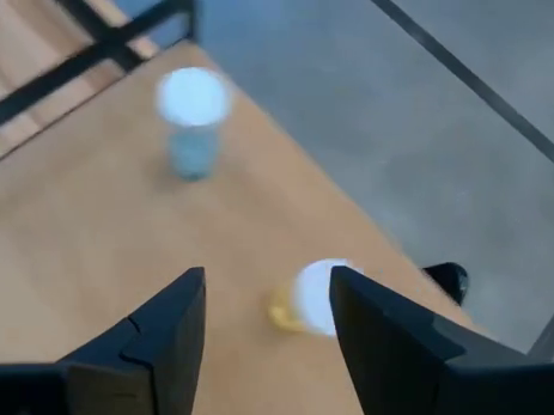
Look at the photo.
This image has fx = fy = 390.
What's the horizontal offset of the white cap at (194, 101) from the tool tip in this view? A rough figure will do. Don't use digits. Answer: left by one inch
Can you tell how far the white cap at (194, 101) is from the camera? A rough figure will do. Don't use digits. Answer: six inches
